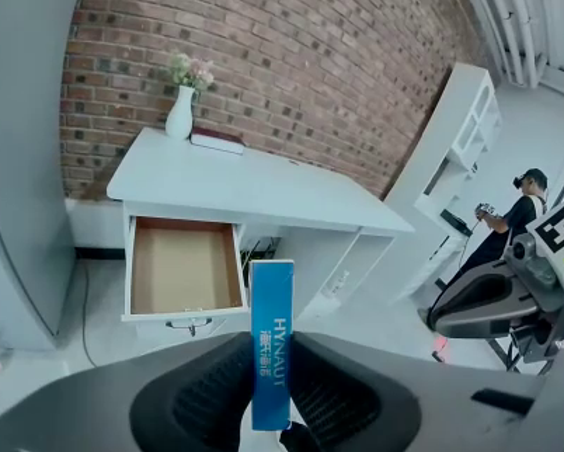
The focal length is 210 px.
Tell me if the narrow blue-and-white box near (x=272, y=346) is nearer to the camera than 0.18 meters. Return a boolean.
true
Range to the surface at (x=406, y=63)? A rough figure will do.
1.18 meters
